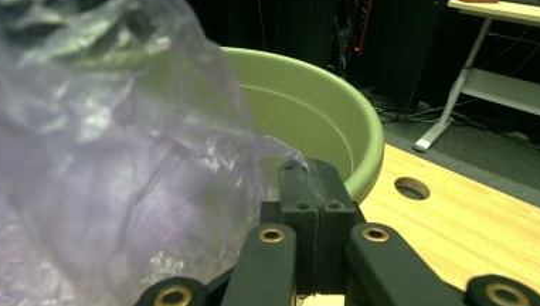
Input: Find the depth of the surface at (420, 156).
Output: 163.0 centimeters
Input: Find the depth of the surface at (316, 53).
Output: 163.1 centimeters
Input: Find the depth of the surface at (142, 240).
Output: 13.9 centimeters
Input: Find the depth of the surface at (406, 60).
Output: 169.7 centimeters
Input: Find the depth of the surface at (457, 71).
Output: 176.9 centimeters
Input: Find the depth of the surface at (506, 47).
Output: 158.3 centimeters
